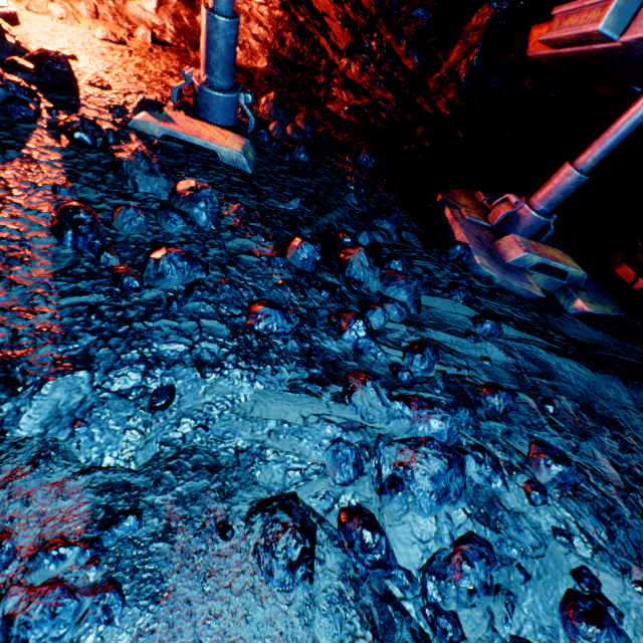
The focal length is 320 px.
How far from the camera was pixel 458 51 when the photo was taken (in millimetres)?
4102

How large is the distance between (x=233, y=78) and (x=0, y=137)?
1660 millimetres

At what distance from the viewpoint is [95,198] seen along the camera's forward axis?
5.61 feet

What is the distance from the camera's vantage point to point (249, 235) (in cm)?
202

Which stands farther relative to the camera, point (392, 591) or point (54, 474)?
point (392, 591)

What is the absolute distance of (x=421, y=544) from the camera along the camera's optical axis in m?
1.31

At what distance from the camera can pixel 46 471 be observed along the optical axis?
1.00 meters

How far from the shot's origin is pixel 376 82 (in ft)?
14.0

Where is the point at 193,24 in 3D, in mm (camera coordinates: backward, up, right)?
(-4004, 3697, -1595)

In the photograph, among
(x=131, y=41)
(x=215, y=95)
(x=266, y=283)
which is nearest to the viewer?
(x=266, y=283)

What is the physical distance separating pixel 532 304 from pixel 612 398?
0.92 m

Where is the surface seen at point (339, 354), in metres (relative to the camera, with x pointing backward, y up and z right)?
(-1.75, -0.18, 0.10)

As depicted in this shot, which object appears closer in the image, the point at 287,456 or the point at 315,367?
the point at 287,456

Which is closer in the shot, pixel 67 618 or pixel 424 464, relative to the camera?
pixel 67 618

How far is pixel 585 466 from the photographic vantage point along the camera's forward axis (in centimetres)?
184

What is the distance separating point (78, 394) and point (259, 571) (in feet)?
2.83

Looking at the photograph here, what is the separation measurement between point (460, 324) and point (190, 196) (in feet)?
6.59

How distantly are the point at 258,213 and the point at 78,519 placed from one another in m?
1.82

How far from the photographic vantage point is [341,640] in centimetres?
100

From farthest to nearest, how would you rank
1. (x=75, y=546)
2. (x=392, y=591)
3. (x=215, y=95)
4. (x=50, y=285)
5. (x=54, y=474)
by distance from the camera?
1. (x=215, y=95)
2. (x=50, y=285)
3. (x=392, y=591)
4. (x=54, y=474)
5. (x=75, y=546)

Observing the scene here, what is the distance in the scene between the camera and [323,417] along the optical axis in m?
1.49

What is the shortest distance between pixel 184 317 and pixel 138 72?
2.89 metres

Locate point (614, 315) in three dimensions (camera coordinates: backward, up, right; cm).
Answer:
(-348, 6, 317)
